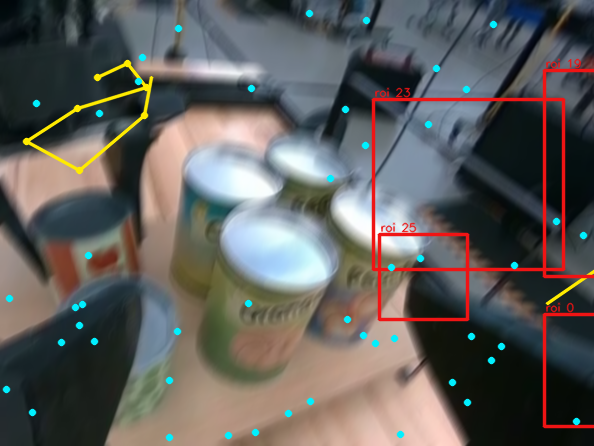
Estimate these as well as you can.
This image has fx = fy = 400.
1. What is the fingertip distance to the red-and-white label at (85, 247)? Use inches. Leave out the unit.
6.5
